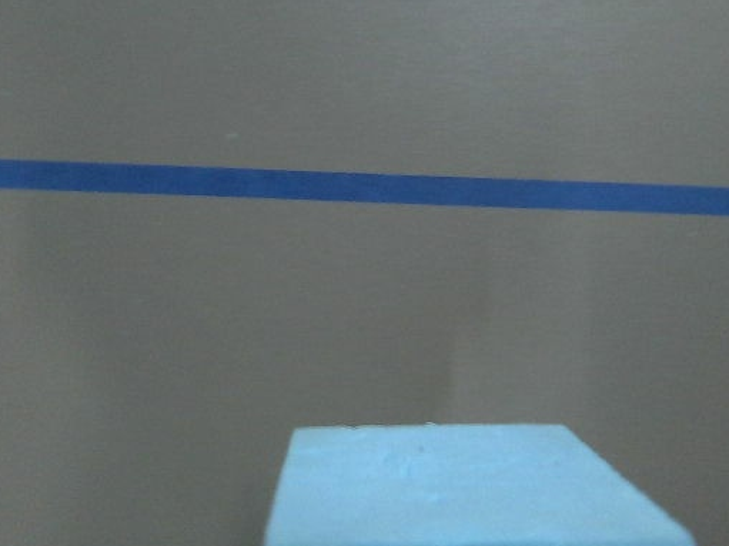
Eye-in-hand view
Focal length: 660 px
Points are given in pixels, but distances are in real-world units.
Distance (the spot at pixel (x=388, y=295), the spot at pixel (x=52, y=503)) - 13.1 cm.
the spot at pixel (x=52, y=503) range from camera - 22.3 cm.
the spot at pixel (x=656, y=384) depth - 21.7 cm.
the spot at pixel (x=656, y=384) → the spot at pixel (x=184, y=422) length - 15.7 cm.
direct distance the spot at pixel (x=6, y=210)–the spot at pixel (x=280, y=4) - 11.5 cm.
the spot at pixel (x=280, y=4) z-depth - 21.8 cm.
